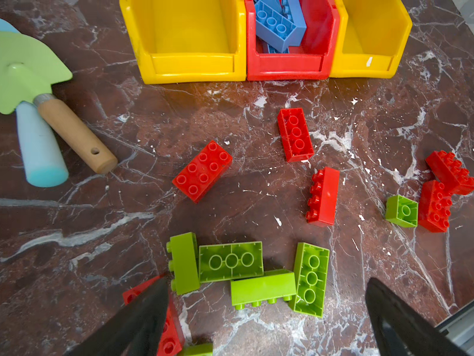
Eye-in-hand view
Which one, the long red lego near 199,176 or the small green brick near 400,206, is farther from the gripper's fingertips?
The small green brick.

Does shifting the gripper rightward move it away from the red bin near 307,62? Write 1 for yes and 0 for no.
0

Would the fingertips stop short of being level with the red bin near 307,62 if the gripper moved 100 mm the way it points? Write 1 for yes and 0 for no.
1

Answer up or down. In the frame, which way is the red bin near 307,62 from the long red lego near 199,176?
Up.

